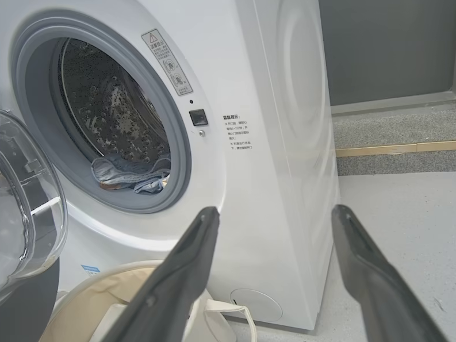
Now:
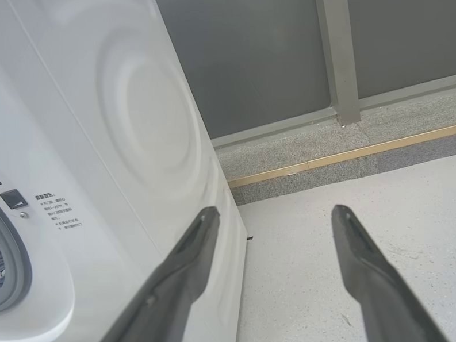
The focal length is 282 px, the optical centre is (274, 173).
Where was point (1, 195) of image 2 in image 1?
[190, 112]
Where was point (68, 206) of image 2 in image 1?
[246, 129]
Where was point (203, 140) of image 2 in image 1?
[326, 105]
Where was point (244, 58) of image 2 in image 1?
[368, 27]
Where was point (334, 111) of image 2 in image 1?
[455, 96]
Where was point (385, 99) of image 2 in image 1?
out of view
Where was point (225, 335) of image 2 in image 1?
[319, 283]
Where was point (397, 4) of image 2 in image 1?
out of view
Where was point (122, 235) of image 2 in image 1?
[277, 165]
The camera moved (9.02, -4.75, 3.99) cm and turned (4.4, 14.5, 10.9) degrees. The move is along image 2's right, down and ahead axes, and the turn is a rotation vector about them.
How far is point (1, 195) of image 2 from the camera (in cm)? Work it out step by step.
Match in image 1: (190, 112)
Lens distortion: too large to triangulate
Estimated depth: about 31.0 cm
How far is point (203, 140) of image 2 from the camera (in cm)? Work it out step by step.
Match in image 1: (326, 105)
Lens distortion: small
Corrected for the turn = (326, 105) rotated by (-4.4, -14.5, -10.9) degrees = (243, 126)
Shift in x = 243 - 203 = 40 px
Pixels from centre = 243 - 274 = -31 px
Depth = (focal length * move right - pixels from centre * move ahead) / shift = (282 * 9.02 - (-31) * 3.99) / 40 = (2543.64 - (-123.69)) / 40 = 2667.33 / 40 = 66.7 cm
